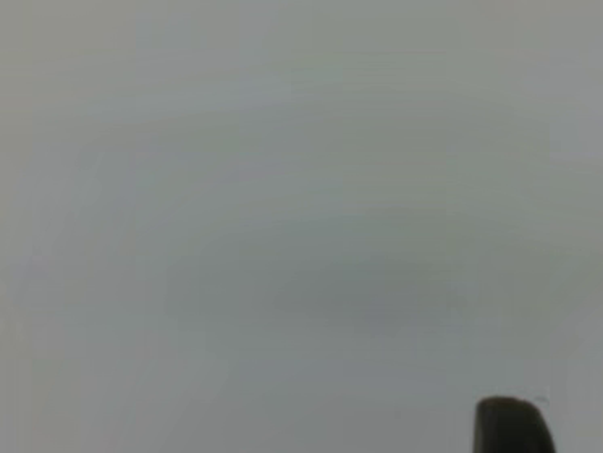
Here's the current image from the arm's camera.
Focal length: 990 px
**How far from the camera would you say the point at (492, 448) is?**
roughly 0.109 meters

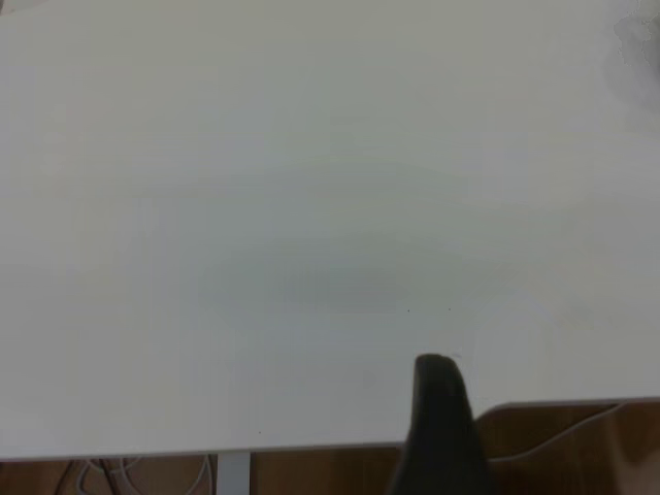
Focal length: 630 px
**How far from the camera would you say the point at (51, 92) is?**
roughly 0.555 meters

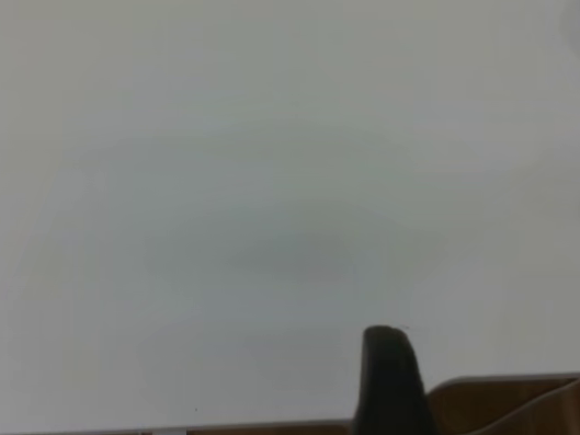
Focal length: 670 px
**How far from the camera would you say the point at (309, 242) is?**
roughly 0.474 meters

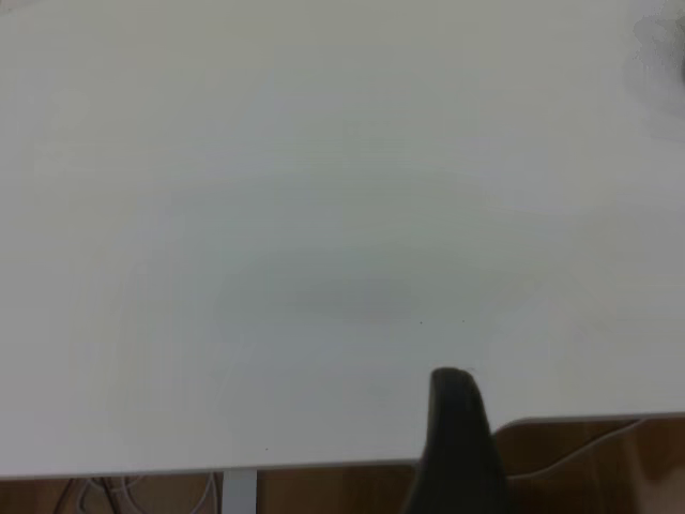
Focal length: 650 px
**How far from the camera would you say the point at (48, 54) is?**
roughly 0.574 meters

